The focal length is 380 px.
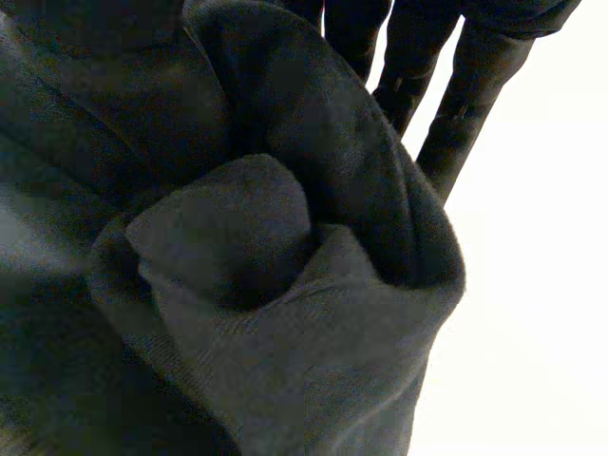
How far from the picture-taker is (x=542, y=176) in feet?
1.707

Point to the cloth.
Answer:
(266, 285)

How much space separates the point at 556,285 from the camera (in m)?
0.471

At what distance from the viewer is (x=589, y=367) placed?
17.28 inches

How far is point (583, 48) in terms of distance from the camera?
1.934 ft

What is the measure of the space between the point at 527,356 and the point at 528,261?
119 millimetres

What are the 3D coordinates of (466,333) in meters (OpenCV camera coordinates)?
(0.203, 0.133, 0.456)

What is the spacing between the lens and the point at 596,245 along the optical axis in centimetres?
48.6

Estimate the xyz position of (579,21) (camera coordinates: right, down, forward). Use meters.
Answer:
(0.456, -0.333, 0.607)

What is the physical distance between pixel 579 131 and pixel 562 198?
0.115 metres

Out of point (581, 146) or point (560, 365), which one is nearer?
point (560, 365)

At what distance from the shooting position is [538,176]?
0.521m

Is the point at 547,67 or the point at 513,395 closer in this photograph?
the point at 513,395

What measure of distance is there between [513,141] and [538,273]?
19.4cm

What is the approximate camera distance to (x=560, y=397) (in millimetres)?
429

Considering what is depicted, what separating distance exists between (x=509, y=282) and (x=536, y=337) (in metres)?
0.071

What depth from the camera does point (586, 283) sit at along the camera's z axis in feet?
1.544
